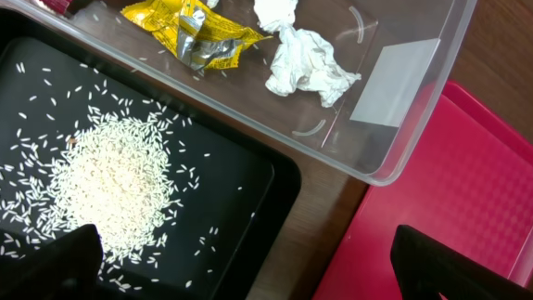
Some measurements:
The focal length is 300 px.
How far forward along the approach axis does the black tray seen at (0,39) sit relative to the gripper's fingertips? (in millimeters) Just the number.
157
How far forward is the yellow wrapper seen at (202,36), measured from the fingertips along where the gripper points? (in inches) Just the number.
7.0
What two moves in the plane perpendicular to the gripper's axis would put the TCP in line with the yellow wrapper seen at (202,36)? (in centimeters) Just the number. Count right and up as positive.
(-3.7, 3.6)
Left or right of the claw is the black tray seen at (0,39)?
left
